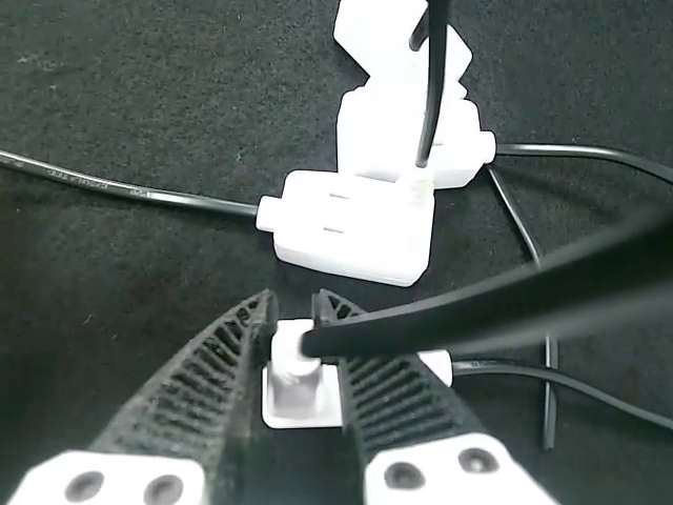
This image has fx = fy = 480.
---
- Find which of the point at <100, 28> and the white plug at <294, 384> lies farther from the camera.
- the point at <100, 28>
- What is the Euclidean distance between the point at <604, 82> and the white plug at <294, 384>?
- about 6.9 inches
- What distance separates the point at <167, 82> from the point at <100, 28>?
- about 1.4 inches
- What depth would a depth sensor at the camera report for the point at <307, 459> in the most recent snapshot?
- about 5.7 inches
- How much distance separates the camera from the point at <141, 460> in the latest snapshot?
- about 2.9 inches
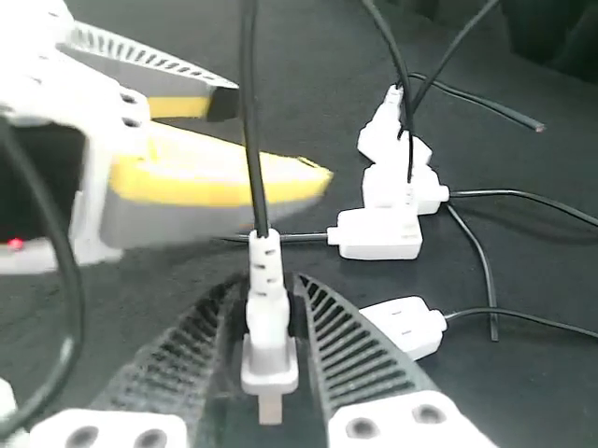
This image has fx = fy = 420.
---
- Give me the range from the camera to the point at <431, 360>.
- about 9.1 inches
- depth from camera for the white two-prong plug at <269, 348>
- about 4.5 inches
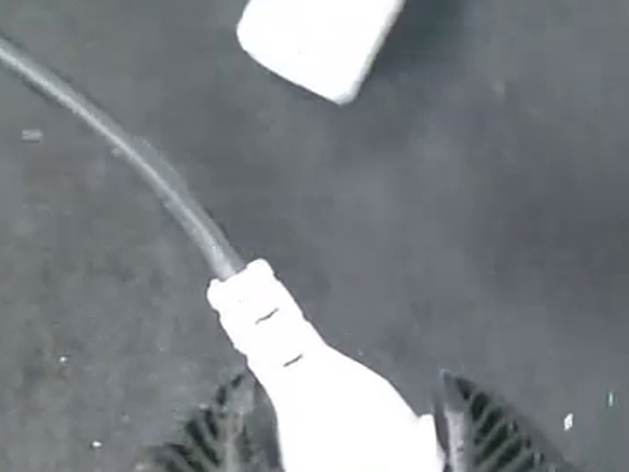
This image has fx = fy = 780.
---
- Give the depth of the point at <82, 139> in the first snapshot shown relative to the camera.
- about 6.7 inches
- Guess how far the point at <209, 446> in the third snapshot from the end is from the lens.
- about 3.2 inches
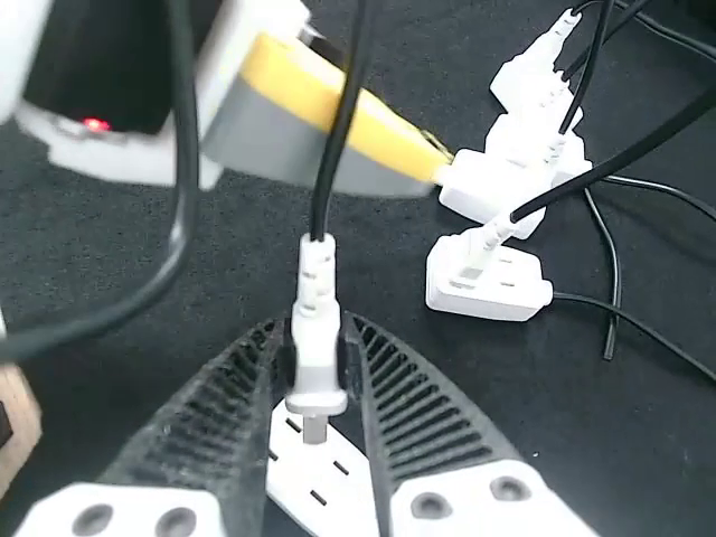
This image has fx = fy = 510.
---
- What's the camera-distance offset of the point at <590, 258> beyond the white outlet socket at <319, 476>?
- about 2.8 inches
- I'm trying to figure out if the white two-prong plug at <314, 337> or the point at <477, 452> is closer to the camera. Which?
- the point at <477, 452>
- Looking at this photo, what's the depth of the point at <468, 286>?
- about 8.4 inches
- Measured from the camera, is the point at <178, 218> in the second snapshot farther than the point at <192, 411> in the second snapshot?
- yes
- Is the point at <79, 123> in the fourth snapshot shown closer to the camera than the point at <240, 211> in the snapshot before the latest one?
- yes
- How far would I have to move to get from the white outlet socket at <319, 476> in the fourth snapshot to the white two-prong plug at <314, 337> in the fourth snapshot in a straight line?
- about 3.4 inches
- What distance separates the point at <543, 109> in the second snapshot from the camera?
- about 14.2 inches
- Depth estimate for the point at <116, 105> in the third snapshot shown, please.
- about 7.3 inches
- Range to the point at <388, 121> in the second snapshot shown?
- about 12.0 inches
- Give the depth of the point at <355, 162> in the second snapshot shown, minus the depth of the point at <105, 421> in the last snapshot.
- 5.4 inches
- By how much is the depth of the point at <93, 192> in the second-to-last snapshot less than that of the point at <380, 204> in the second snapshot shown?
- 3.7 inches
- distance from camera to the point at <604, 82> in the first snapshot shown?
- about 7.7 inches
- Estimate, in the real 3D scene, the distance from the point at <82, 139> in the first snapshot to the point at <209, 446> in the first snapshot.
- about 5.2 inches
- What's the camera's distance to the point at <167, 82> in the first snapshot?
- about 7.1 inches
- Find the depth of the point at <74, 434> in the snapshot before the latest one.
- about 7.7 inches
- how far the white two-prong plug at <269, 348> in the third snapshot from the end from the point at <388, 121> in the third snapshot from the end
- about 9.1 inches
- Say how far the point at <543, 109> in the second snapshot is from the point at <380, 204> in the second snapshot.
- about 7.5 inches
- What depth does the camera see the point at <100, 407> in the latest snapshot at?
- about 7.3 inches
